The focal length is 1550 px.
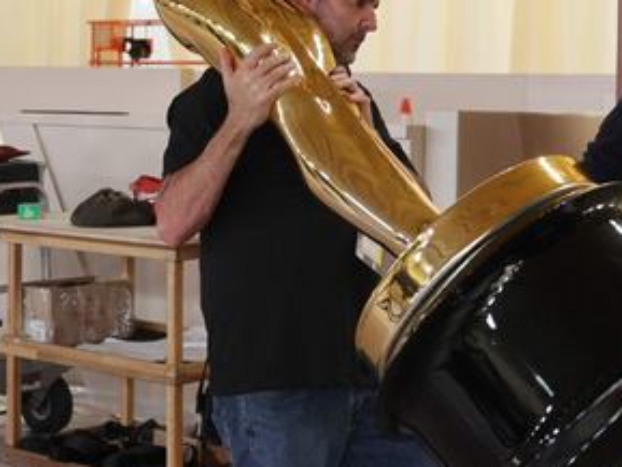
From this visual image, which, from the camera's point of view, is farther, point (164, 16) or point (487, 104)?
point (487, 104)

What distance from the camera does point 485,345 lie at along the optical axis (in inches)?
49.3

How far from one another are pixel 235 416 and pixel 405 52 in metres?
8.46

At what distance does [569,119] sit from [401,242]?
436 centimetres

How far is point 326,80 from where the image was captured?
1.52 metres

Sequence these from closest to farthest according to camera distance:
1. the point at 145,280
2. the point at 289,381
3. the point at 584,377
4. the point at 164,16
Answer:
the point at 584,377 → the point at 164,16 → the point at 289,381 → the point at 145,280

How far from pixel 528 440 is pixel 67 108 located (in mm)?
8627

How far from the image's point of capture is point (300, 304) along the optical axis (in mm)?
2446

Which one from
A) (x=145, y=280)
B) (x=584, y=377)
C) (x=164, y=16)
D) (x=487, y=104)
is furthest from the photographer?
(x=487, y=104)

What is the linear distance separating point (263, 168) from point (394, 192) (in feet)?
3.51

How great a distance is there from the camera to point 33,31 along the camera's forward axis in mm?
13312

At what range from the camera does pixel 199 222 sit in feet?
7.88

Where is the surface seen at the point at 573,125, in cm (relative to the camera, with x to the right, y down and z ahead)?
(96, -39, 562)

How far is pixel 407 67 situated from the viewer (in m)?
10.8

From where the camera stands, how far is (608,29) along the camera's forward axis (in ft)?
32.6

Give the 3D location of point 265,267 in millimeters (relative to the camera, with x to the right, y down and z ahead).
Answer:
(-70, 54, 2446)

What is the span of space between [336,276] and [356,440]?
1.10 ft

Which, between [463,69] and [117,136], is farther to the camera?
[463,69]

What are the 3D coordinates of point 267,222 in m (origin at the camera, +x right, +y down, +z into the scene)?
(-0.07, -0.02, 2.44)

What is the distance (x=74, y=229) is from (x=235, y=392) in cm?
230

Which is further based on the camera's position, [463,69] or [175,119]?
[463,69]

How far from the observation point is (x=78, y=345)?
16.0ft

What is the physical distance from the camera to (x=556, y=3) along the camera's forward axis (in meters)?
10.1
